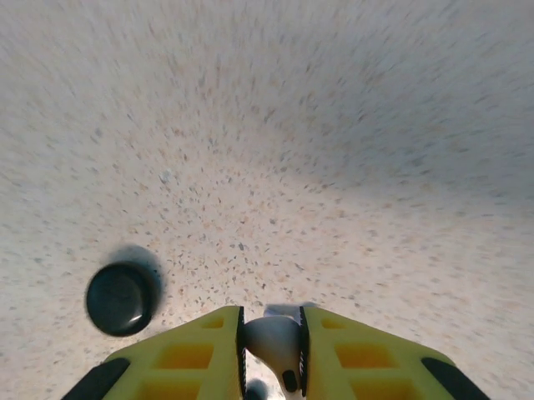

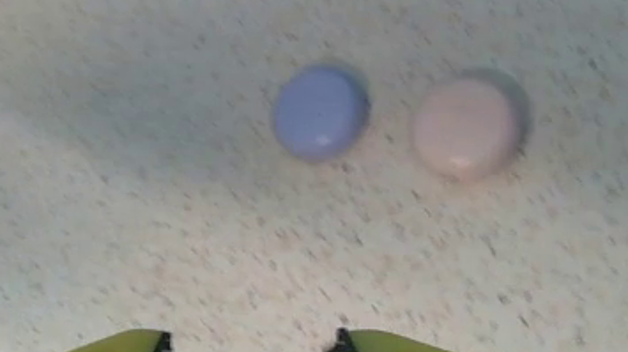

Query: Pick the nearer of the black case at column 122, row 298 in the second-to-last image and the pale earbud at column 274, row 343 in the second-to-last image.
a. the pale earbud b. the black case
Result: a. the pale earbud
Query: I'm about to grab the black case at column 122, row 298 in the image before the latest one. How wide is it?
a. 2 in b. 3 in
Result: a. 2 in
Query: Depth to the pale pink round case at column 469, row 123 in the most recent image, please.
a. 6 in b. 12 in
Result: b. 12 in
